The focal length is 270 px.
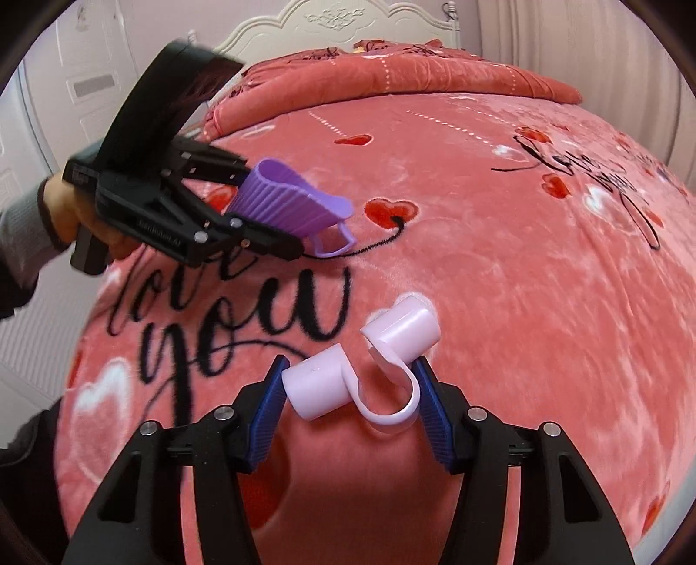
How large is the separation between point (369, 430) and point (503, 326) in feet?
0.313

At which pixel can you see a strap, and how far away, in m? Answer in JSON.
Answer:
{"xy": [319, 382], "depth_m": 0.100}

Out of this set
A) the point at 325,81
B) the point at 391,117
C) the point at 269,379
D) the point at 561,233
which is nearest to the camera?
the point at 269,379

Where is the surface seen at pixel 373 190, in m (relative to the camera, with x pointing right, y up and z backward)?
(0.025, 0.103, -0.251)

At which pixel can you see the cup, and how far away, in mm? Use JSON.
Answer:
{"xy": [296, 204], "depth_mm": 150}

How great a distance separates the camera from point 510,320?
139 mm

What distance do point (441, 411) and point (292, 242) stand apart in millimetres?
126

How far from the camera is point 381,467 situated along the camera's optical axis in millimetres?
104

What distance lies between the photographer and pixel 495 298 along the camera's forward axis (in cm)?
15.1

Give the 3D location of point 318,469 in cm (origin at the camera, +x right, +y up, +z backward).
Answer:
(-1.4, -8.3, -10.8)

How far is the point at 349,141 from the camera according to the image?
35.4cm

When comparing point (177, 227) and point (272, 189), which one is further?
point (272, 189)

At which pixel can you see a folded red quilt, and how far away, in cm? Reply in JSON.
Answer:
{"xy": [392, 74], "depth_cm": 55.6}

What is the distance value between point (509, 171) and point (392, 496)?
33.5 cm

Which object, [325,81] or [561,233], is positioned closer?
[561,233]

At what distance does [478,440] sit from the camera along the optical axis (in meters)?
0.064

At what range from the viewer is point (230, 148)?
46.0 cm

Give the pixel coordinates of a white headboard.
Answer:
(339, 21)

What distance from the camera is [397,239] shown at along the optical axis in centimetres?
19.9

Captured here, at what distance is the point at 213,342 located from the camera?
0.166m

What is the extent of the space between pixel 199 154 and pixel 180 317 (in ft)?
0.427
